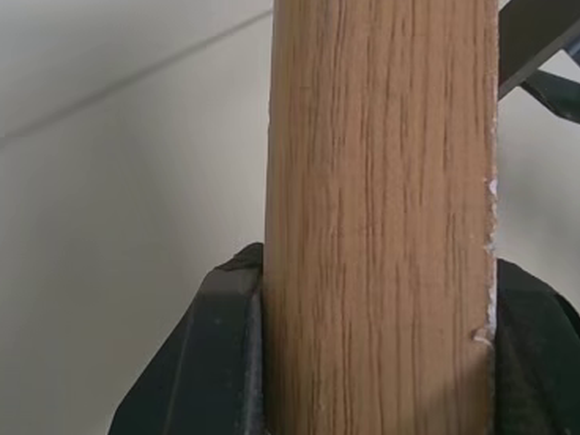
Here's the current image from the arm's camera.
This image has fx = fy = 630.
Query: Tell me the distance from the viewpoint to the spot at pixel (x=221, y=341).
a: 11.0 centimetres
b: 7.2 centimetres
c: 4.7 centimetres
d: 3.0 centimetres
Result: b
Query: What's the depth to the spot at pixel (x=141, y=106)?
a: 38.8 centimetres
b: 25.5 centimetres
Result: b
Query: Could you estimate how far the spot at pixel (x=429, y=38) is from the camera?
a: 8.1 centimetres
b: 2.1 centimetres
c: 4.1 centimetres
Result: a
